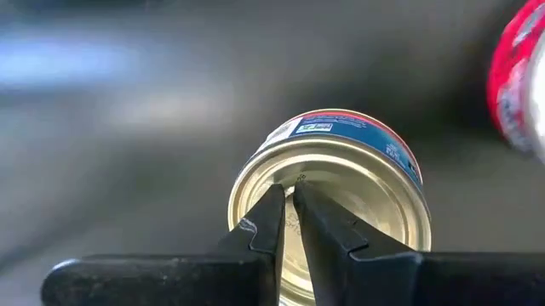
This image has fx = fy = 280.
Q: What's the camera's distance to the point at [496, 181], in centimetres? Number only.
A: 11.9
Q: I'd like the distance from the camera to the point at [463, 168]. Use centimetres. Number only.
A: 12.2
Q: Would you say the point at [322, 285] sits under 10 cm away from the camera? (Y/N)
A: Y
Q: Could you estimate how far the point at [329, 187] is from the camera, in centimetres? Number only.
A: 10.2
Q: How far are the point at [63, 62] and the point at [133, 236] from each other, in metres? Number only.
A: 0.108
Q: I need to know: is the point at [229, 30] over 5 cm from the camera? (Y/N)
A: Y
